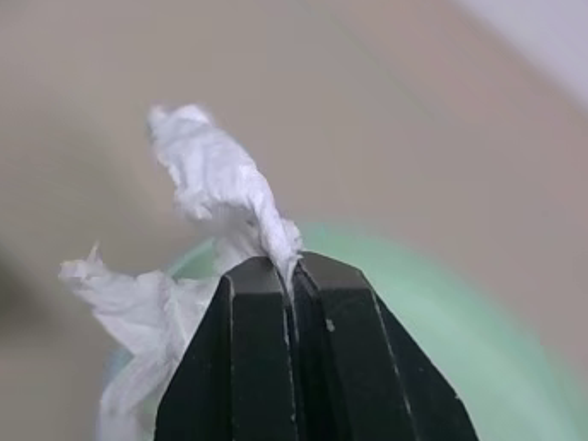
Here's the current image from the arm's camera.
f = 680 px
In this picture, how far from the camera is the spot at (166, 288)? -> I'd estimate 5.0in.
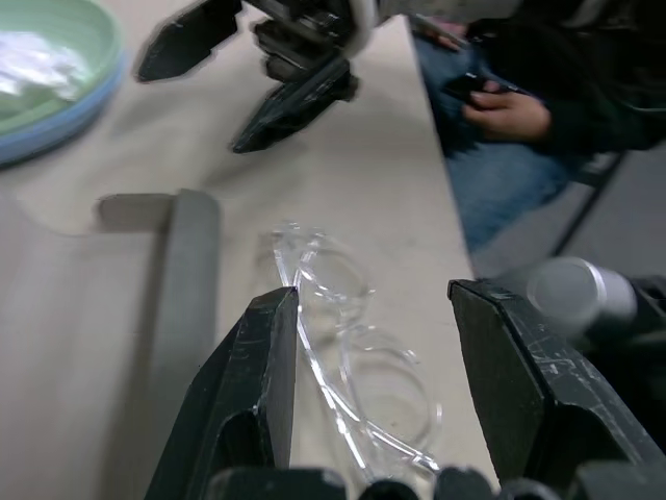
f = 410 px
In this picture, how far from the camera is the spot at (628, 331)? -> I'd estimate 13.3in.
